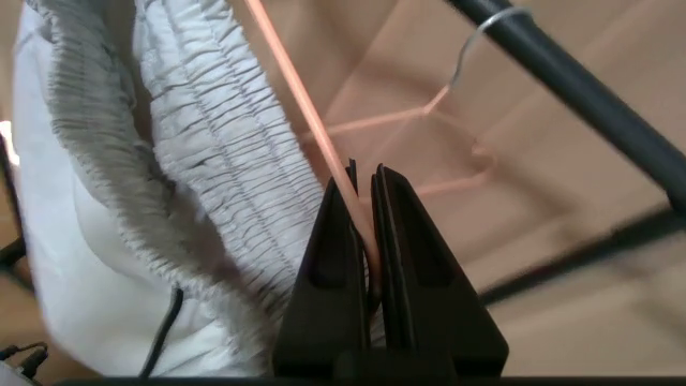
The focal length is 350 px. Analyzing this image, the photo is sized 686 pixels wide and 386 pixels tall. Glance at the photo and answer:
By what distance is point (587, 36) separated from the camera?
14.58 inches

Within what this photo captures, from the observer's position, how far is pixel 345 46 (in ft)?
1.559

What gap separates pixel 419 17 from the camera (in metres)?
0.411

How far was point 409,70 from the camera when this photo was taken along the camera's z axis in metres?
0.463

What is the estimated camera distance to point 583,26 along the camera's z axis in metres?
0.365
